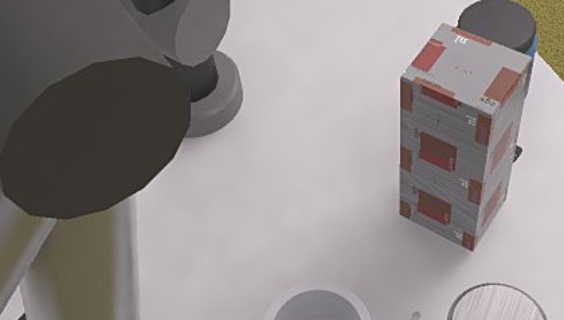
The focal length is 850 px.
Estimate the distance that separates the surface at (x=457, y=234) and the box at (x=459, y=132). Answer in m. Round it. -> 0.15 m.
Would you say the box at (x=459, y=132) lies more than 0.5 m from where the camera is? -> Yes.
Can you tell how far the surface at (x=289, y=305) is from the camera in m? Round it. -> 0.74 m.
distance camera the surface at (x=488, y=205)
Answer in m. Round it. -> 0.76 m.
Less than 0.3 m from the camera: is that where the surface at (x=457, y=234) is? -> No.
In this picture, how far from the camera is the surface at (x=488, y=226) in m? Round it. -> 0.80 m.
How much is the distance from the surface at (x=488, y=205) to the surface at (x=289, y=305) in m? Round it. -> 0.20 m.
Please report the distance between the lens and the surface at (x=418, y=178). Answer in m. Round it. -> 0.75 m.
